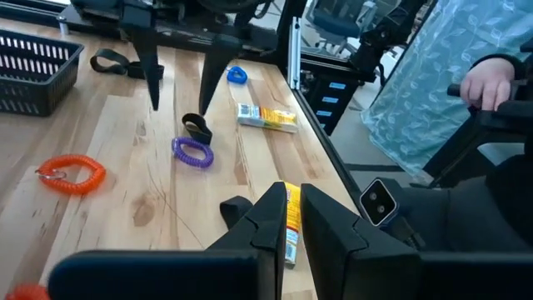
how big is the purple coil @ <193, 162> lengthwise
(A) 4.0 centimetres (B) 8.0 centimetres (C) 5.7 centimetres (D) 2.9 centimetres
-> (C) 5.7 centimetres
